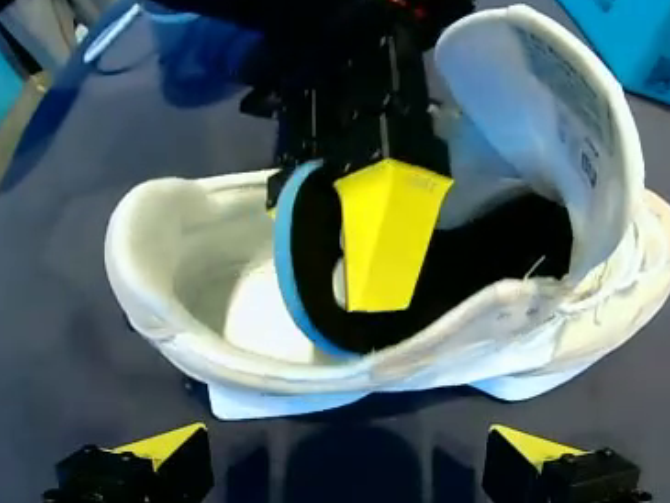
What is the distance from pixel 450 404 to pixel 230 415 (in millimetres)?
113

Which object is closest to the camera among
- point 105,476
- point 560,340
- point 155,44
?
point 105,476

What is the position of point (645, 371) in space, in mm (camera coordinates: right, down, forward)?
(195, 70, 176)

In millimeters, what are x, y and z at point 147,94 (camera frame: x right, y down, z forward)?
(-172, -149, 307)

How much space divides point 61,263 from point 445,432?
0.280m

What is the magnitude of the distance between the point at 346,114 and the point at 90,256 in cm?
22.2

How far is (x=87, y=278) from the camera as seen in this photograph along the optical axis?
227 millimetres

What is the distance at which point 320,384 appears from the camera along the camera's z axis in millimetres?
111

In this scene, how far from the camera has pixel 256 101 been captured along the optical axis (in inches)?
6.29

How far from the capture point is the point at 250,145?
0.264m

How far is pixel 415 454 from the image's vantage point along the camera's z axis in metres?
0.171

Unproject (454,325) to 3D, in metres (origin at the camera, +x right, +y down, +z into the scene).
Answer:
(0.031, 0.019, 0.095)

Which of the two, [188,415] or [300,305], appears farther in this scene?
[188,415]

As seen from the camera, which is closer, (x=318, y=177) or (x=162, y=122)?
(x=318, y=177)

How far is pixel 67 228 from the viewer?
0.248 m

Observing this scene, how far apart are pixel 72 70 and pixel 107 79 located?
9.3 cm

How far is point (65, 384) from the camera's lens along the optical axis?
19.5 cm

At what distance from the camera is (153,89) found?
0.311 meters

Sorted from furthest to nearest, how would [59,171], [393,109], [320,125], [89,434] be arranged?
[59,171]
[89,434]
[320,125]
[393,109]

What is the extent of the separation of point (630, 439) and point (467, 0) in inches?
9.46

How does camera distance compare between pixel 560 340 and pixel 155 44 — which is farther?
pixel 155 44

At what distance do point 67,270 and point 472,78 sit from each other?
10.82 inches

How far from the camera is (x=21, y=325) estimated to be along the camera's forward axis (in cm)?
21.5
